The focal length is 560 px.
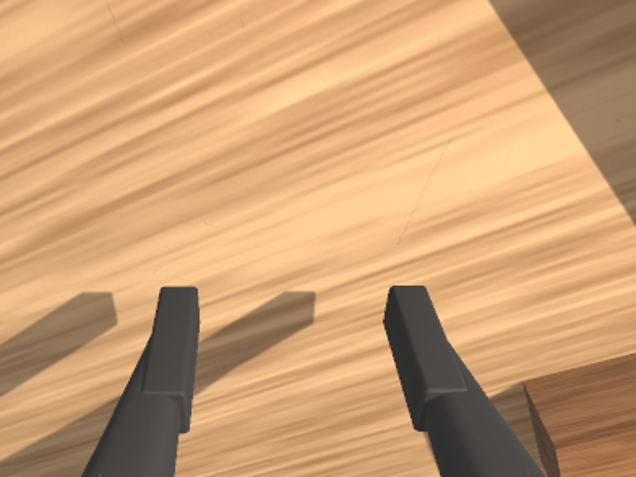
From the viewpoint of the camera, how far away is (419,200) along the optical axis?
13.5cm

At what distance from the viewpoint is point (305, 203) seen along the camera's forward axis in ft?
0.436

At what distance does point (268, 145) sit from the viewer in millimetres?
124

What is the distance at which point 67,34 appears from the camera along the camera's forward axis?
10.7 centimetres

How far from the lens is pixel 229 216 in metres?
0.133

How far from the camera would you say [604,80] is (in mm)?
122

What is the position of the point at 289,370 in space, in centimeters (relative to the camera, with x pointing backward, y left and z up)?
(-16.3, 0.9, -3.9)

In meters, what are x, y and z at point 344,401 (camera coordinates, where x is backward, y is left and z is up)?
(-0.172, -0.008, -0.050)

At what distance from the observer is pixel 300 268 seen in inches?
5.63

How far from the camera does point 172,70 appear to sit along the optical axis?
0.371 ft

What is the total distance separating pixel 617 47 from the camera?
119 mm
